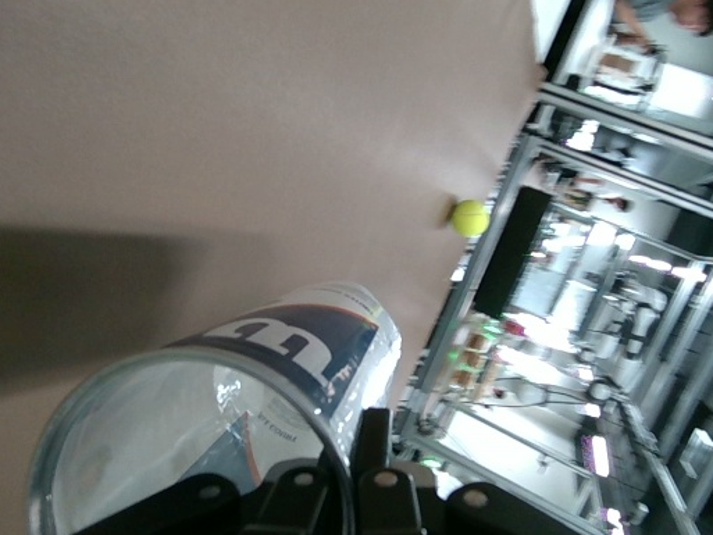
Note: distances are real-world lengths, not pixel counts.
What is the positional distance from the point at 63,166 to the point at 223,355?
0.437ft

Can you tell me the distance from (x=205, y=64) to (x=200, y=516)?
21.7 centimetres

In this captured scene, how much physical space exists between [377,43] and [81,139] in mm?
263

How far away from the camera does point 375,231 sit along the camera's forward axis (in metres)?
0.613

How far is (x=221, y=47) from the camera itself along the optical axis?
26.7 centimetres

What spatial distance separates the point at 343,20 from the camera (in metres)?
0.357

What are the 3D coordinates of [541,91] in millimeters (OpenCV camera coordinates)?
(456, -435, 1286)

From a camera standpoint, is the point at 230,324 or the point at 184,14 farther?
the point at 184,14

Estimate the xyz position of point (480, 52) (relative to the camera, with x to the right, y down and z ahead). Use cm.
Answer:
(16.1, -28.0, 68.2)

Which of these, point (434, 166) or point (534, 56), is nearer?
point (434, 166)

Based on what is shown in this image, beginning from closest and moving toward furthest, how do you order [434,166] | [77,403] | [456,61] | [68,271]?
[77,403]
[68,271]
[456,61]
[434,166]

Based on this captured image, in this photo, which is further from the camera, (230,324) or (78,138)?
(78,138)

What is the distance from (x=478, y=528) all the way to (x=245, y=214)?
28.1cm

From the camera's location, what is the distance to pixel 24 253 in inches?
8.69

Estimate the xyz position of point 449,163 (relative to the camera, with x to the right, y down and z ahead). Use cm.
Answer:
(13.9, -15.4, 78.8)

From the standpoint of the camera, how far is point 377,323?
23.1 centimetres

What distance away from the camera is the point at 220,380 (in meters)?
0.200

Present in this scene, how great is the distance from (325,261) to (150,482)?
0.354 metres

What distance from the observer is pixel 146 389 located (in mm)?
167

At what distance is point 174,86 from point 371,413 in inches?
7.06

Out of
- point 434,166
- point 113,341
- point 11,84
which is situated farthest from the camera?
point 434,166

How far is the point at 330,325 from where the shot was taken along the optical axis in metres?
0.180

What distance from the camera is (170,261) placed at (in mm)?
305
